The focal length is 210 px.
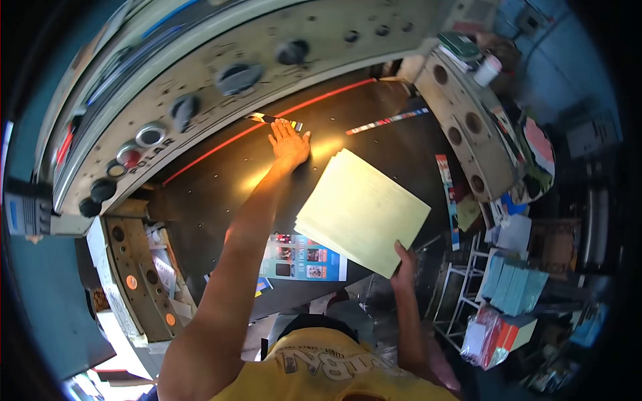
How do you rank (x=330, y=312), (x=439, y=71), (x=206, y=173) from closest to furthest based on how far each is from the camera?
(x=439, y=71) → (x=206, y=173) → (x=330, y=312)

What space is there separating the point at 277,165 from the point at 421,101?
0.52m

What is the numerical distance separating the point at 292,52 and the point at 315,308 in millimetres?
1591

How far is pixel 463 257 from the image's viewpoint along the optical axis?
1276 millimetres

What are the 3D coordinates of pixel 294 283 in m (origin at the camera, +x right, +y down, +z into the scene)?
(-0.054, 0.253, 0.543)

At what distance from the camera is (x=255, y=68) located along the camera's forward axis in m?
0.16

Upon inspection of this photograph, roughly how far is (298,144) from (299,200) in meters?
0.19

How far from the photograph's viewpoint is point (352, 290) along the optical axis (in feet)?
4.45

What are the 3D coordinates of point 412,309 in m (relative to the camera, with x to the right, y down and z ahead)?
(0.241, 0.282, 0.405)

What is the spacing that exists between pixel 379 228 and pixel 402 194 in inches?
4.06

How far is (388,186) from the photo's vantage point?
0.49 meters

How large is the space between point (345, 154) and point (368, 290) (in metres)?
1.18

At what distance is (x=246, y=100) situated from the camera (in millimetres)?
208

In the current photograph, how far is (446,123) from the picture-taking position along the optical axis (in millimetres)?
435

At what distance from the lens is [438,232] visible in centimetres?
127.6

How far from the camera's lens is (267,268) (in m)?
0.55

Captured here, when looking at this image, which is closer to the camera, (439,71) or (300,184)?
(439,71)

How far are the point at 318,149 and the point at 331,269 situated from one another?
0.35 m

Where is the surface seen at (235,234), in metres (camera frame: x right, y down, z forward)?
(-0.138, 0.071, 0.337)

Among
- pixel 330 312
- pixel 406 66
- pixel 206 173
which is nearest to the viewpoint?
pixel 406 66

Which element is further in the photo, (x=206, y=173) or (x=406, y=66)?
(x=206, y=173)

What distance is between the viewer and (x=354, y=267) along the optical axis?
540 millimetres
